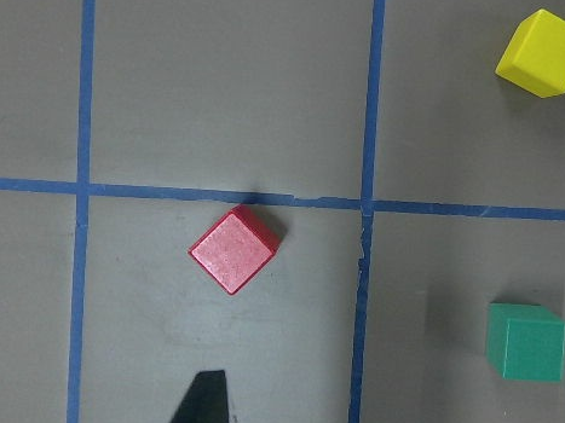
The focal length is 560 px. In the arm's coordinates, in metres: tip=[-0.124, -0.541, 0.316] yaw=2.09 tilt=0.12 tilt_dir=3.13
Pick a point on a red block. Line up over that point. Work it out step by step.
Red block: at (236, 250)
Spot straight below the gripper: (346, 241)
Gap right in the picture ≈ -0.086 m
Gap up in the picture ≈ 0.001 m
Picture right, in the arm's axes = (cos(yaw), sin(yaw)) = (cos(2.09), sin(2.09)) = (-0.496, 0.868)
Picture up, in the arm's axes = (-sin(yaw), cos(yaw)) = (-0.868, -0.496)
Move = gap right × picture right + gap up × picture up = -0.086 × (-0.496, 0.868) + 0.001 × (-0.868, -0.496) = (0.042, -0.075) m
Goal = tip + move = (-0.124, -0.541) + (0.042, -0.075) = (-0.082, -0.616) m
Length of the move = √(0.042² + (-0.075)²) = 0.086 m
Already lined up (within 0.02 m)? 0.086 ≥ 0.02, so no
